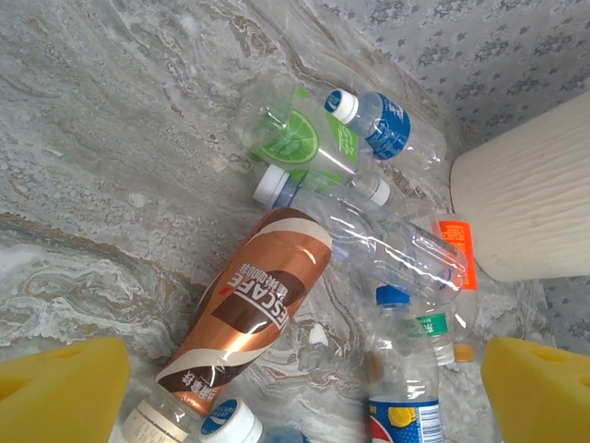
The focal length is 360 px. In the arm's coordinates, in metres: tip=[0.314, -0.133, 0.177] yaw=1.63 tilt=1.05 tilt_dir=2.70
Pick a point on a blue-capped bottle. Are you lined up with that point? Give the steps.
Blue-capped bottle: pixel (401, 369)
Where the gripper would land, going straight down: (123, 370)
Error right in the picture ≈ 0.207 m
Error up in the picture ≈ 0.004 m
Picture right, in the arm's axes = (cos(yaw), sin(yaw)) = (cos(1.63), sin(1.63)) = (-0.059, 0.998)
Picture up, in the arm's axes = (-sin(yaw), cos(yaw)) = (-0.998, -0.059)
Move = error right * picture right + error up * picture up = 0.207 * (-0.059, 0.998) + 0.004 * (-0.998, -0.059) = (-0.016, 0.206) m
Target = tip + move = (0.314, -0.133) + (-0.016, 0.206) = (0.298, 0.073) m
Length of the move = sqrt((-0.016)^2 + 0.206^2) = 0.207 m
Lined up (within 0.02 m)? 0.207 >= 0.02, so no
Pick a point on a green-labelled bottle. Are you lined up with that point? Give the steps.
Green-labelled bottle: pixel (295, 138)
Where the gripper would land, going straight down: (123, 370)
Error right in the picture ≈ 0.080 m
Error up in the picture ≈ 0.167 m
Picture right, in the arm's axes = (cos(yaw), sin(yaw)) = (cos(1.63), sin(1.63)) = (-0.059, 0.998)
Picture up, in the arm's axes = (-sin(yaw), cos(yaw)) = (-0.998, -0.059)
Move = error right * picture right + error up * picture up = 0.080 * (-0.059, 0.998) + 0.167 * (-0.998, -0.059) = (-0.171, 0.070) m
Target = tip + move = (0.314, -0.133) + (-0.171, 0.070) = (0.143, -0.063) m
Length of the move = sqrt((-0.171)^2 + 0.070^2) = 0.185 m
Lined up (within 0.02 m)? 0.185 >= 0.02, so no
